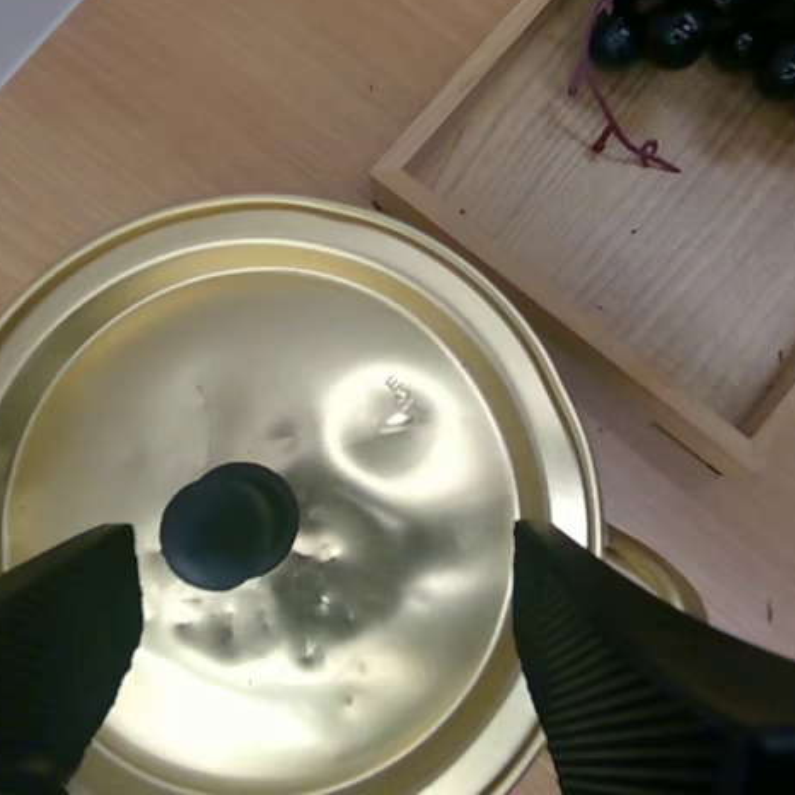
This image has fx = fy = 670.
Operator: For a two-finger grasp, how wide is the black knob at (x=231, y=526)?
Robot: 3.2 cm.
